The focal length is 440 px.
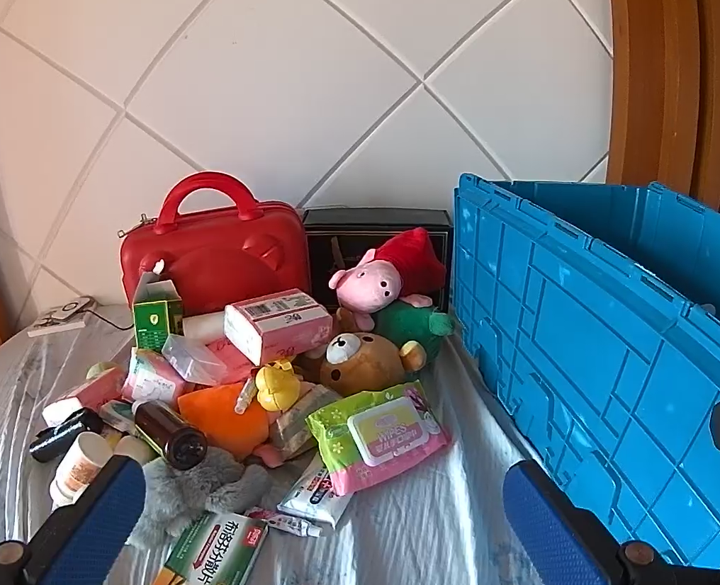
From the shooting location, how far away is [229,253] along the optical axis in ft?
1.952

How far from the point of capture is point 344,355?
54.1 centimetres

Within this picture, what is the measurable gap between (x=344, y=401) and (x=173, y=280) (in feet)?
0.973

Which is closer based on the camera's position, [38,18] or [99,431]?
[99,431]

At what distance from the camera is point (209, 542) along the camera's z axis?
359 millimetres

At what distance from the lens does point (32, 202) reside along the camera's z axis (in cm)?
73.1

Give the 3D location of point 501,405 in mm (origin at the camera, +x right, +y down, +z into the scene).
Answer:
(196, 150, 561)

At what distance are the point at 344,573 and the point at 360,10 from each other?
34.05 inches

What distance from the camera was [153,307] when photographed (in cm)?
53.4

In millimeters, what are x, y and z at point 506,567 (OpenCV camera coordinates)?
(152, 266, 351)

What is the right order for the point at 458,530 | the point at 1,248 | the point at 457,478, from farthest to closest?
the point at 1,248, the point at 457,478, the point at 458,530

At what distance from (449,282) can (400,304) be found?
12.0 centimetres

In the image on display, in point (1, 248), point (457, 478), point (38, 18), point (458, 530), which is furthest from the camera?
point (1, 248)

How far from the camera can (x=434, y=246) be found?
0.725m

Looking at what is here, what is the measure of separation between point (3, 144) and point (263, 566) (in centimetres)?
93.8

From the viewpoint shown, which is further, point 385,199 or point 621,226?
point 385,199

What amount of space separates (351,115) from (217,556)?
0.747m

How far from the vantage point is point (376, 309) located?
0.599 m

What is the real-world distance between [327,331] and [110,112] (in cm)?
60.7

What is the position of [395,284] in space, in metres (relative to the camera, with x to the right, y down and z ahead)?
(0.047, -0.011, 0.586)

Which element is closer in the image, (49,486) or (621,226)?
(49,486)

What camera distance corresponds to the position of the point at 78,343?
722 mm

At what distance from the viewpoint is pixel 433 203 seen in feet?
2.904
